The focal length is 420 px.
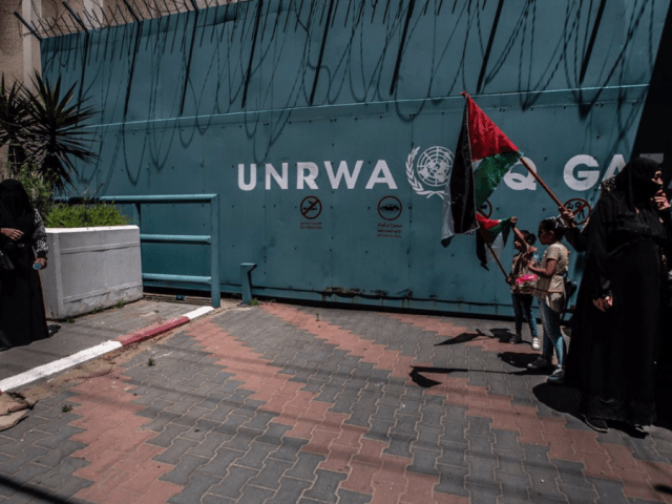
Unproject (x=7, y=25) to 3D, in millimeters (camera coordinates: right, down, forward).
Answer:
(-8590, -5926, 11103)

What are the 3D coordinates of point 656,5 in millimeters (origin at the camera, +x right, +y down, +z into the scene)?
(4410, -3383, 5664)

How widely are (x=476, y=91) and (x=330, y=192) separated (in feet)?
9.27

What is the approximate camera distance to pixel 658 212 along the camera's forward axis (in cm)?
344

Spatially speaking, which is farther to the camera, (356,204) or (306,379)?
(356,204)

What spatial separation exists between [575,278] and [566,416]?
3161mm

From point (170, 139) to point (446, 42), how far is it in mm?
5456

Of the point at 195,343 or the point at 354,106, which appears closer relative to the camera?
the point at 195,343

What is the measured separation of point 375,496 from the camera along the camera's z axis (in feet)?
8.53

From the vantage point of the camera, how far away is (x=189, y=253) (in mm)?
8288

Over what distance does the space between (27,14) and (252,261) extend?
364 inches

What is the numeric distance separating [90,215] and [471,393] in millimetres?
6455

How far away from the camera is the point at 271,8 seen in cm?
754

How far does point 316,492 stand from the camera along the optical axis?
2620mm

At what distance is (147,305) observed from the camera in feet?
24.0

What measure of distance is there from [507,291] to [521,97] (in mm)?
2956

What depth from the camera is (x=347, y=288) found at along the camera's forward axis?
7.31 metres

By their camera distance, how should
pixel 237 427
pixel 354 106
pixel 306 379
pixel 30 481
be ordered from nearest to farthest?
pixel 30 481
pixel 237 427
pixel 306 379
pixel 354 106

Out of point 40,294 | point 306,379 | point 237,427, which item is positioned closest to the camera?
point 237,427

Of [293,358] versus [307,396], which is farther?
[293,358]

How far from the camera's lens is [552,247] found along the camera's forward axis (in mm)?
4257

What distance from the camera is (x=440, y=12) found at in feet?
21.5

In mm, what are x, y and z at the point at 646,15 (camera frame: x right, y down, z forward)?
(4312, -3288, 5729)
